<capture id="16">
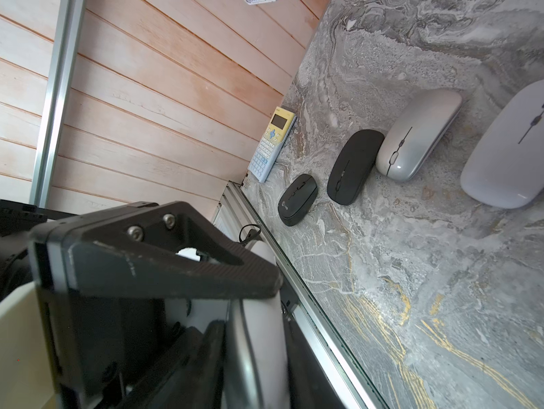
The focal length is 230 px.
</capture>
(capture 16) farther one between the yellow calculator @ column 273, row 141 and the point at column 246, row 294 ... The yellow calculator @ column 273, row 141.
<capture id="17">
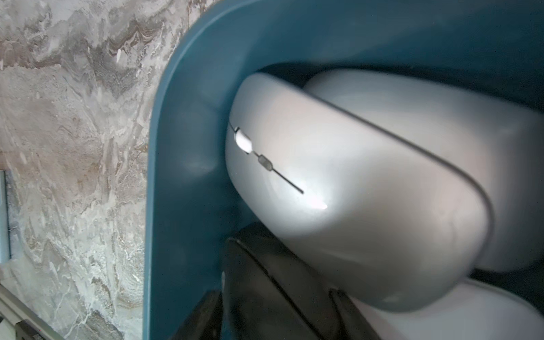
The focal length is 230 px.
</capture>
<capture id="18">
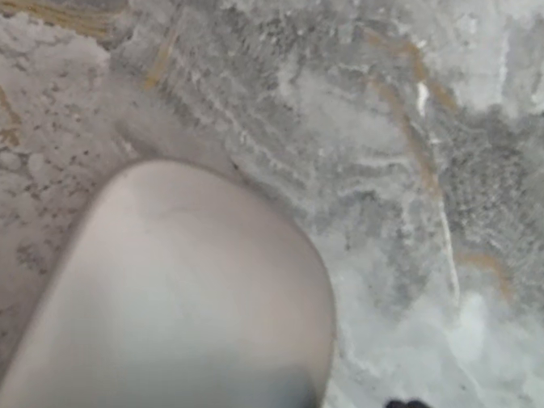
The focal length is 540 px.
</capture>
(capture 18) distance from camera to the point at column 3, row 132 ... 3.6 in.
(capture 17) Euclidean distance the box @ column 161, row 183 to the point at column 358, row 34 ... 3.8 in.
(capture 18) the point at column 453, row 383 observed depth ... 5.8 in.
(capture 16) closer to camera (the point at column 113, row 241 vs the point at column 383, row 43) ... The point at column 113, row 241.
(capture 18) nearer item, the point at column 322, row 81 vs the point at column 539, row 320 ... The point at column 322, row 81.
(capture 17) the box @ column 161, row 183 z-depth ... 4.1 in.
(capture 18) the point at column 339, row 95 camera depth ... 4.8 in.
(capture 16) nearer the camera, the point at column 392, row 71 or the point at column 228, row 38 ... The point at column 392, row 71.
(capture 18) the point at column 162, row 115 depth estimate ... 4.1 in.
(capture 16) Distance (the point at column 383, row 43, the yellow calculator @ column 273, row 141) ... 10.0 in.
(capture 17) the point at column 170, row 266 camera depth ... 4.4 in.
